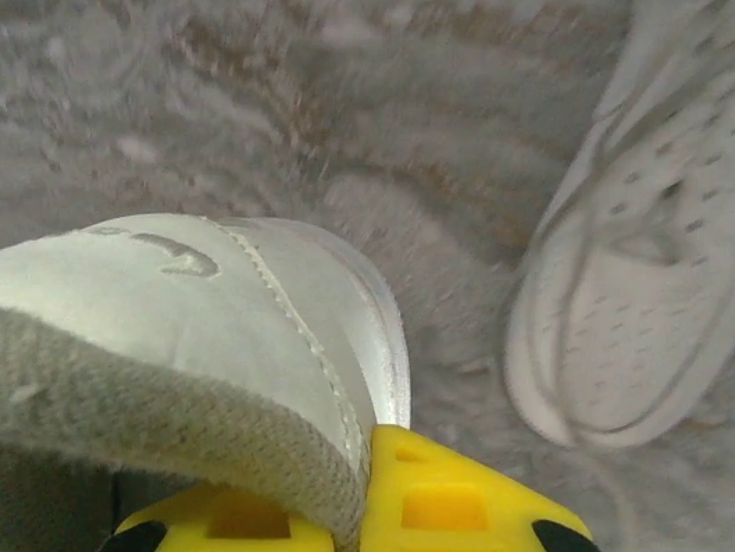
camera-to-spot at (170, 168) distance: 13 inches
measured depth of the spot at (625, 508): 10 inches
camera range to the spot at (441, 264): 12 inches
